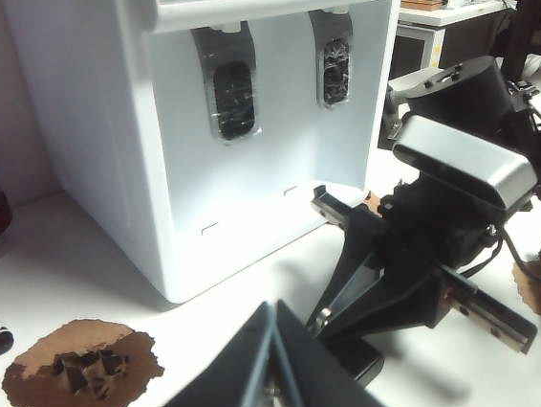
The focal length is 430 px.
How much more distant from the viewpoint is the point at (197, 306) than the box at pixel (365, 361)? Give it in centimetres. 5.7
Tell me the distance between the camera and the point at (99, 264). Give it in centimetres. 40.8
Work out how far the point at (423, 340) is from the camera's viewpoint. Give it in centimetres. 33.3
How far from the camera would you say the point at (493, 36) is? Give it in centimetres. 201.4
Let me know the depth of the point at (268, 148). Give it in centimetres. 40.5
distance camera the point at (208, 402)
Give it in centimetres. 6.6
